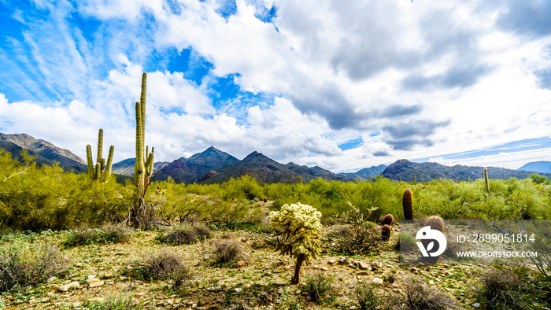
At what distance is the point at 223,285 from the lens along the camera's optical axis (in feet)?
14.0

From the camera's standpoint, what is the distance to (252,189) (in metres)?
19.5

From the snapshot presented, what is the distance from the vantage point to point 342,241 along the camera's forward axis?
684 centimetres

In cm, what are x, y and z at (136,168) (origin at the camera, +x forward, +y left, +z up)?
(917, 643, -64)

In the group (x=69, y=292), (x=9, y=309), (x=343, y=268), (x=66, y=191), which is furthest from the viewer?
(x=66, y=191)

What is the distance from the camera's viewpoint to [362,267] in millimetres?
5090

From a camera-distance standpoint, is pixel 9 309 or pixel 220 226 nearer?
pixel 9 309

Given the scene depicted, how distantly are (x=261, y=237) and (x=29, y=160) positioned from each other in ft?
38.5

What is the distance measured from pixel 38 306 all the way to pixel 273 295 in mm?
3909

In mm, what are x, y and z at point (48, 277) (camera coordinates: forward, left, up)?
(4039, 4628, -2495)

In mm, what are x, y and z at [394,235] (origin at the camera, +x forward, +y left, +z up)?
(7797, -4692, -3174)

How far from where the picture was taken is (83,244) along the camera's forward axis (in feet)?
20.6

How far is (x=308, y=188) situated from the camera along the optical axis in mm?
17453

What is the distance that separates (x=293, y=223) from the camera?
402 centimetres

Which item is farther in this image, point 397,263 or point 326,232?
point 326,232

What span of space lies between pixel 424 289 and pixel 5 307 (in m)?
7.08

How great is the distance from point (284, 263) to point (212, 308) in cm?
250

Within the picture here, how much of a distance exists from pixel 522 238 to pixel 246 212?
9409mm

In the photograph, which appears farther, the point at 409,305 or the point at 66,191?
the point at 66,191

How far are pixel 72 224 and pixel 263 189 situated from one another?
1420 centimetres

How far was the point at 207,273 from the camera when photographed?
4949 mm

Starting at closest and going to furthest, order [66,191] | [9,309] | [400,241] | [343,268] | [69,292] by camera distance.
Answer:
[9,309] → [69,292] → [343,268] → [400,241] → [66,191]

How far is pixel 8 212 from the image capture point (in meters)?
6.27
